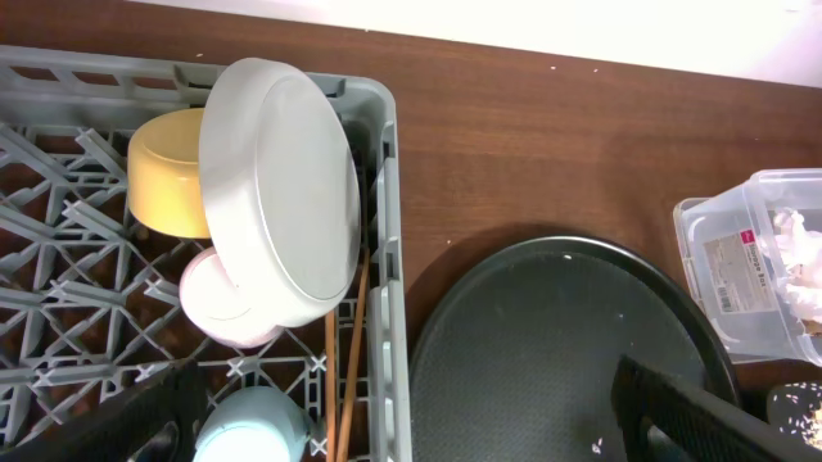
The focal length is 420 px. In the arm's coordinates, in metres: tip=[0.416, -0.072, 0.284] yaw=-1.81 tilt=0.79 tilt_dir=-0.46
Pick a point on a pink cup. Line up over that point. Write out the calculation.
Pink cup: at (221, 308)
Spot straight below the gripper: (338, 366)
Error right in the image ~ -0.080 m
Error up in the image ~ 0.034 m
Image right, in the arm's axes = (cos(yaw), sin(yaw)) = (cos(-1.81), sin(-1.81)) = (-0.237, -0.972)
Image up, in the arm's axes = (-sin(yaw), cos(yaw)) = (0.972, -0.237)
Move = error right * image right + error up * image up = -0.080 * (-0.237, -0.972) + 0.034 * (0.972, -0.237) = (0.052, 0.070) m
Target = tip + move = (0.416, -0.072) + (0.052, 0.070) = (0.468, -0.002) m
Distance to move = sqrt(0.052**2 + 0.070**2) = 0.087 m
Already lined up (within 0.02 m)? 0.087 >= 0.02, so no
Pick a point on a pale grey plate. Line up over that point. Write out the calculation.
Pale grey plate: at (284, 212)
Spot straight below the gripper: (338, 366)
Error right in the image ~ -0.044 m
Error up in the image ~ 0.085 m
Image right, in the arm's axes = (cos(yaw), sin(yaw)) = (cos(-1.81), sin(-1.81)) = (-0.237, -0.972)
Image up, in the arm's axes = (-sin(yaw), cos(yaw)) = (0.972, -0.237)
Move = error right * image right + error up * image up = -0.044 * (-0.237, -0.972) + 0.085 * (0.972, -0.237) = (0.093, 0.023) m
Target = tip + move = (0.416, -0.072) + (0.093, 0.023) = (0.509, -0.049) m
Distance to move = sqrt(0.093**2 + 0.023**2) = 0.096 m
Already lined up (within 0.02 m)? 0.096 >= 0.02, so no
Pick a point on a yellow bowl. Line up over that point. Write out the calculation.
Yellow bowl: at (165, 173)
Spot straight below the gripper: (338, 366)
Error right in the image ~ -0.126 m
Error up in the image ~ 0.120 m
Image right, in the arm's axes = (cos(yaw), sin(yaw)) = (cos(-1.81), sin(-1.81)) = (-0.237, -0.972)
Image up, in the arm's axes = (-sin(yaw), cos(yaw)) = (0.972, -0.237)
Move = error right * image right + error up * image up = -0.126 * (-0.237, -0.972) + 0.120 * (0.972, -0.237) = (0.147, 0.094) m
Target = tip + move = (0.416, -0.072) + (0.147, 0.094) = (0.563, 0.022) m
Distance to move = sqrt(0.147**2 + 0.094**2) = 0.174 m
Already lined up (within 0.02 m)? 0.174 >= 0.02, so no
